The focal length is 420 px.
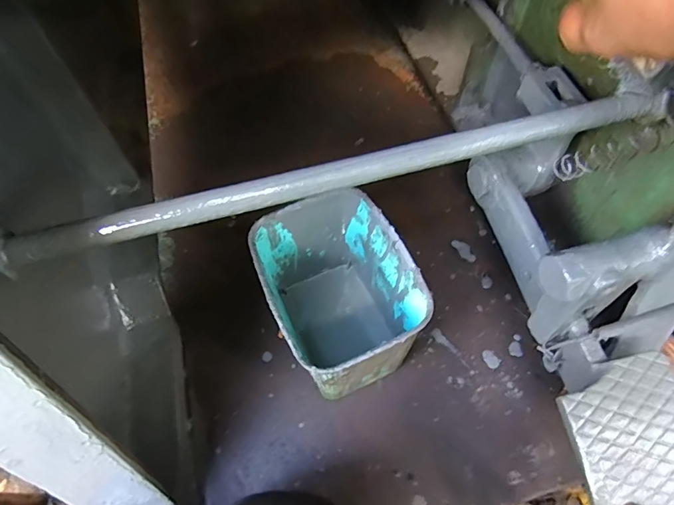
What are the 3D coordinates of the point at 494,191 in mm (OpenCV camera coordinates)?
(161, -62, 434)

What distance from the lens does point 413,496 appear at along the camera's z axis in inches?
15.99

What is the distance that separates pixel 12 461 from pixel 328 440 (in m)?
0.266

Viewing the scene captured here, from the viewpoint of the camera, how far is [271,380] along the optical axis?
46.7cm

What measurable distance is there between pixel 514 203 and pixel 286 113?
496mm

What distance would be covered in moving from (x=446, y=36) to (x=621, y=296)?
571 millimetres

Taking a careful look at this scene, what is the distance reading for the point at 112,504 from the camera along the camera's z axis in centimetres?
32.7

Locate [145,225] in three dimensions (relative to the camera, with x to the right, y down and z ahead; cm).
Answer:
(-12.1, -1.7, 26.9)

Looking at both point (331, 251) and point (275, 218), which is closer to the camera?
point (275, 218)

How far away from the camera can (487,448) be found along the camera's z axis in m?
0.428

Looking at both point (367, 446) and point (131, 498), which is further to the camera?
point (367, 446)

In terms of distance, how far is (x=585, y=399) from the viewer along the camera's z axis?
33.0 centimetres

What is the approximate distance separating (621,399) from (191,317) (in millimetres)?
418

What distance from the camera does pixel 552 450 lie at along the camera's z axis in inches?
16.79

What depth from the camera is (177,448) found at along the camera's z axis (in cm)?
42.9

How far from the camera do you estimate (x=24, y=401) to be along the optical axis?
0.225 metres

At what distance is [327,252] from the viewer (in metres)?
0.479

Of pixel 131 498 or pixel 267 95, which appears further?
pixel 267 95

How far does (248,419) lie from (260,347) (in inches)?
3.01

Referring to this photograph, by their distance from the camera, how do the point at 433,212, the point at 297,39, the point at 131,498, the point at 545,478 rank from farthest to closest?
the point at 297,39
the point at 433,212
the point at 545,478
the point at 131,498

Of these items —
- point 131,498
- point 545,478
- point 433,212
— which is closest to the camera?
point 131,498

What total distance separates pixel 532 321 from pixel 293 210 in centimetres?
24.7

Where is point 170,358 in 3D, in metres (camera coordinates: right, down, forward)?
(-0.182, 0.116, 0.463)
